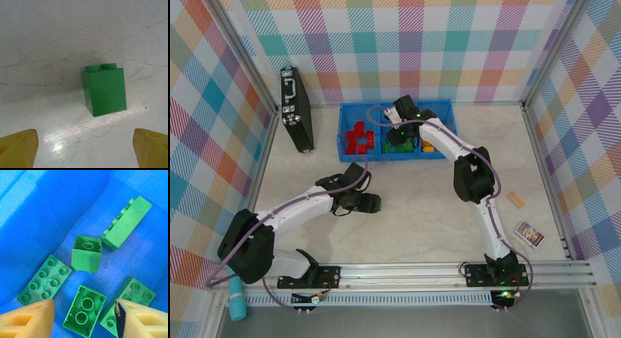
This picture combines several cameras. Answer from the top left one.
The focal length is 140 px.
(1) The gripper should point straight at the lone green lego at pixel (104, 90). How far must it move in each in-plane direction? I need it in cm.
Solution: Right by 1.6 centimetres, up by 1.7 centimetres
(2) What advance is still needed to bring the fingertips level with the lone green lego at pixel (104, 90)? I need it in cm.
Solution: 3.4 centimetres
